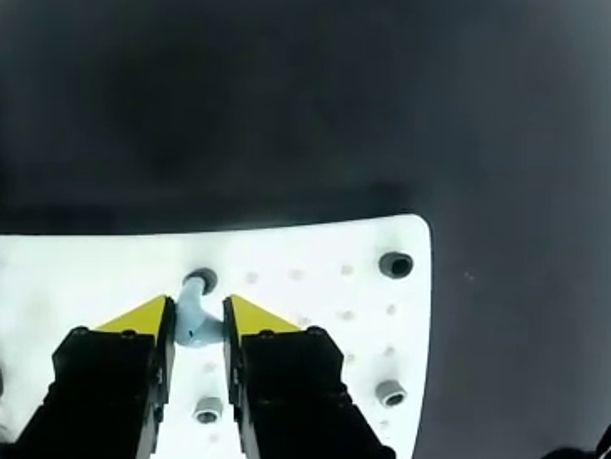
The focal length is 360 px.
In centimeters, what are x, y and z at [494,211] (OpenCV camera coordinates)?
(10.0, -0.5, 16.6)

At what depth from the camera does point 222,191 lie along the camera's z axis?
148 millimetres

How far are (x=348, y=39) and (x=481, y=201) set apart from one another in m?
0.10

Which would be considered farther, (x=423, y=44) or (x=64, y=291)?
(x=423, y=44)

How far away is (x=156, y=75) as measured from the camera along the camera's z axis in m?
0.14

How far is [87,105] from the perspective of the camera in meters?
0.14

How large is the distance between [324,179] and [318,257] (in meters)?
0.03

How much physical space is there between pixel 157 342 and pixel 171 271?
0.06 meters

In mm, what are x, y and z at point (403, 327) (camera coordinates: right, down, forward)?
(46, 45, 152)

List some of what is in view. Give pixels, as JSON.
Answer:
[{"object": "small pale blue earbud", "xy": [194, 309]}]

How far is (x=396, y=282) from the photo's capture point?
15.2 centimetres

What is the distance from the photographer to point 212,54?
147 mm

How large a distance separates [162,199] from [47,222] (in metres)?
0.06

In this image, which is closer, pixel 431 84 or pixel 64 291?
pixel 64 291

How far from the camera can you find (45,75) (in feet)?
0.44

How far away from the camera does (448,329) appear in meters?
0.16

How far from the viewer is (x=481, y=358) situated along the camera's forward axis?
166mm
